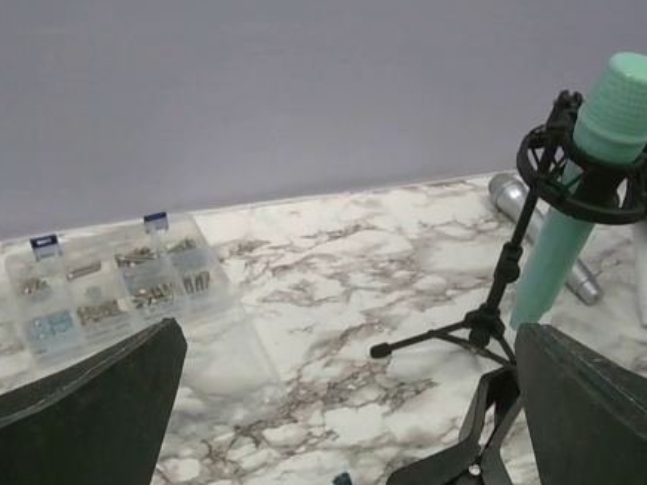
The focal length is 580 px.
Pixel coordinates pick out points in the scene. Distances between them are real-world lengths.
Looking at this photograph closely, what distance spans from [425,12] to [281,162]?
0.257 metres

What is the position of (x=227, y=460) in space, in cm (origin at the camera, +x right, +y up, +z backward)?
(-8.4, -19.4, -51.7)

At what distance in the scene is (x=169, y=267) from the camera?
66.0 centimetres

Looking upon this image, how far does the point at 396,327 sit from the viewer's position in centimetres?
64.6

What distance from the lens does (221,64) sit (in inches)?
26.05

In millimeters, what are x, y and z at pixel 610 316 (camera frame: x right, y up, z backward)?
(353, -91, -680)

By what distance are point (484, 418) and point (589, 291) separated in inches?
21.67

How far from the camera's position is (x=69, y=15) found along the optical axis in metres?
0.584

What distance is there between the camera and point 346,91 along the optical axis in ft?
2.400

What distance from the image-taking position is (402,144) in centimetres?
81.6

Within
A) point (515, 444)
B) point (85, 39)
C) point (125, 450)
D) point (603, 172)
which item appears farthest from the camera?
point (85, 39)

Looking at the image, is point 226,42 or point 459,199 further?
point 459,199

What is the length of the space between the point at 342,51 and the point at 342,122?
97 millimetres

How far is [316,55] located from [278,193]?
19.8cm

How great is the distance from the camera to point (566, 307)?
2.252 feet

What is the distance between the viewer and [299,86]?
0.708 meters

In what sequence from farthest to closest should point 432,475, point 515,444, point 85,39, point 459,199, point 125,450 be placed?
point 459,199, point 85,39, point 515,444, point 432,475, point 125,450

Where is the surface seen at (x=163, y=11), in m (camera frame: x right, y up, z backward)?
(-0.158, 0.231, -0.606)

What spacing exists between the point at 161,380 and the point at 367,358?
1.605 feet

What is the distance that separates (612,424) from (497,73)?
769 millimetres

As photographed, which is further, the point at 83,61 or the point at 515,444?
the point at 83,61

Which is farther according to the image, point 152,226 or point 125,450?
point 152,226

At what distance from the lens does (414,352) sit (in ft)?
2.036
